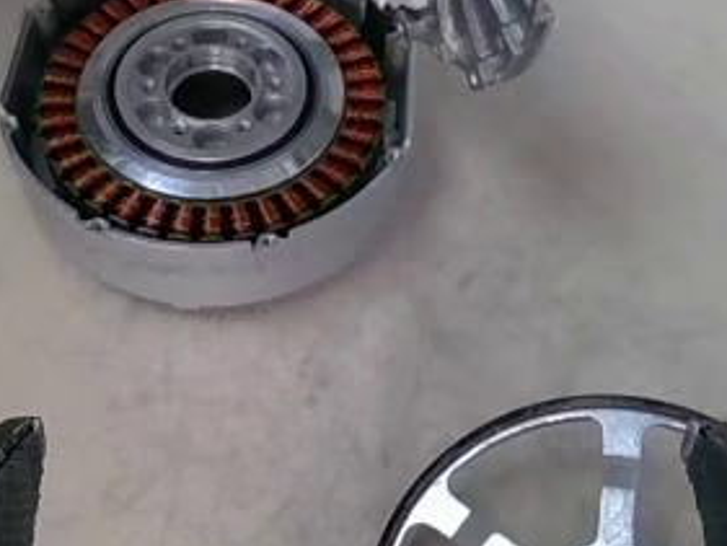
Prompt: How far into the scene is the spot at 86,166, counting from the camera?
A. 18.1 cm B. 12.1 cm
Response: A

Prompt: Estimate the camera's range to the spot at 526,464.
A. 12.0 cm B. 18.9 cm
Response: B

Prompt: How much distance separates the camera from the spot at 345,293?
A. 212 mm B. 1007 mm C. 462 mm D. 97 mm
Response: A

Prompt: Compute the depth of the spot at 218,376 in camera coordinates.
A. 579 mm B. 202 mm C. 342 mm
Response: B

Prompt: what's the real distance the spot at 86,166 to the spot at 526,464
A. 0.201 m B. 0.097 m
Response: B

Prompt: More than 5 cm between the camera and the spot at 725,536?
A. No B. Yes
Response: B

